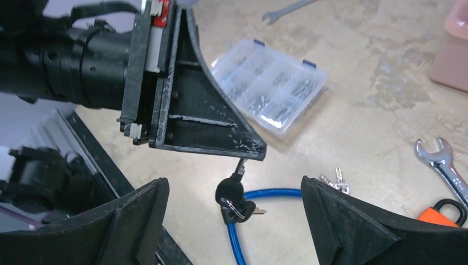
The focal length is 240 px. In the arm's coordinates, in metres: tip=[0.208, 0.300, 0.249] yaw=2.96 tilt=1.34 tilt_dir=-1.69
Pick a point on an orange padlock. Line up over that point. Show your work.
Orange padlock: at (431, 215)
Spot straight below the gripper: (281, 231)
Error right in the picture ≈ 0.189 m
Error up in the picture ≈ 0.007 m
Picture right, in the arm's axes = (cos(yaw), sin(yaw)) = (cos(2.96), sin(2.96)) = (-0.984, 0.181)
Picture up, in the arm's axes = (-sin(yaw), cos(yaw)) = (-0.181, -0.984)
Move = error right × picture right + error up × picture up = 0.189 × (-0.984, 0.181) + 0.007 × (-0.181, -0.984) = (-0.187, 0.027) m
Target = tip + move = (0.208, 0.300) + (-0.187, 0.027) = (0.021, 0.327) m
Length of the move = √((-0.187)² + 0.027²) = 0.189 m
Lined up before the move (within 0.02 m)? 0.189 ≥ 0.02, so no
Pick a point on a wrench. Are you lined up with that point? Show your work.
Wrench: at (439, 158)
Spot straight below the gripper: (281, 231)
Error right in the picture ≈ 0.230 m
Error up in the picture ≈ 0.084 m
Picture right, in the arm's axes = (cos(yaw), sin(yaw)) = (cos(2.96), sin(2.96)) = (-0.984, 0.181)
Picture up, in the arm's axes = (-sin(yaw), cos(yaw)) = (-0.181, -0.984)
Move = error right × picture right + error up × picture up = 0.230 × (-0.984, 0.181) + 0.084 × (-0.181, -0.984) = (-0.242, -0.041) m
Target = tip + move = (0.208, 0.300) + (-0.242, -0.041) = (-0.034, 0.259) m
Length of the move = √((-0.242)² + (-0.041)²) = 0.245 m
Lined up (within 0.02 m)? 0.245 ≥ 0.02, so no
